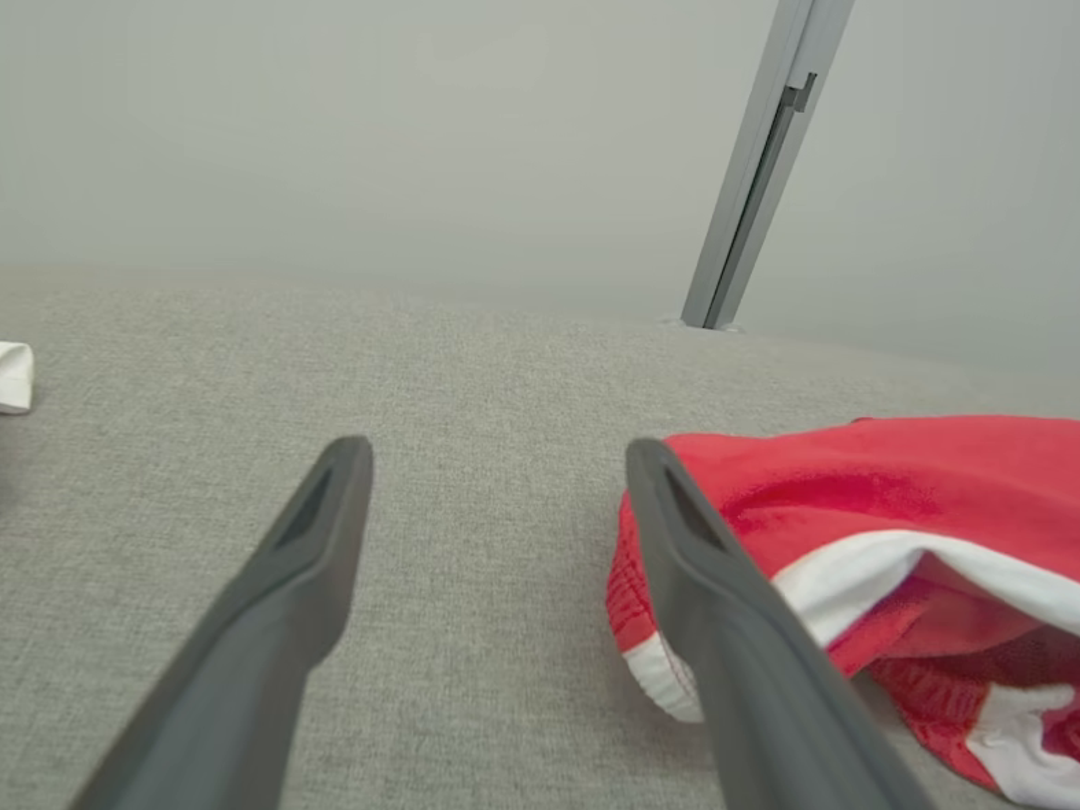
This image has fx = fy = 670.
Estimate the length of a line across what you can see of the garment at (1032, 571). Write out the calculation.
Real span ≈ 12.7 cm
Edge pixels: (1028, 419), (1039, 805)
Span in the image = √((1039 − 1028)² + (805 − 419)²) = 386 px
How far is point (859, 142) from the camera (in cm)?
66.0
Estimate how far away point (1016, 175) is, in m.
0.675
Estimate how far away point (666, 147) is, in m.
0.653
